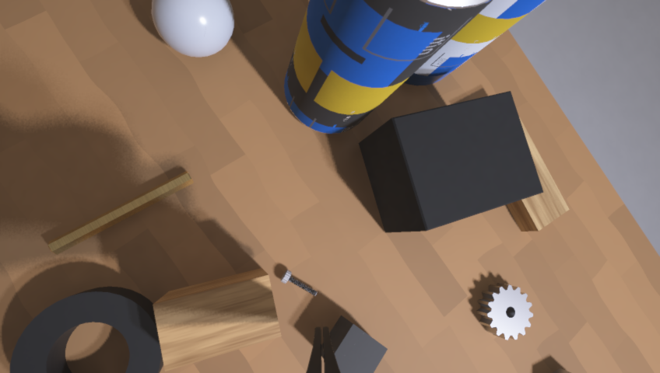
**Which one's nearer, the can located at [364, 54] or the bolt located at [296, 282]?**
The can.

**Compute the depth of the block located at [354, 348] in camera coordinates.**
About 188 mm.

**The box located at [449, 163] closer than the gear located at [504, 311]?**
Yes.

